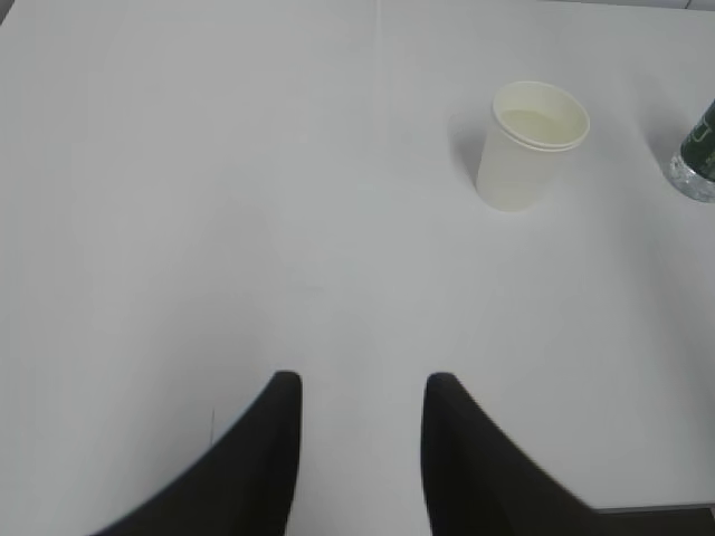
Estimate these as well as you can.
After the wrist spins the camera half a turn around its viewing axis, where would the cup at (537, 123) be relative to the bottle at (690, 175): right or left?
Right
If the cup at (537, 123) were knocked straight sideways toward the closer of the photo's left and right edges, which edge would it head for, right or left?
Right
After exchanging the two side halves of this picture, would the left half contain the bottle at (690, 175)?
Yes
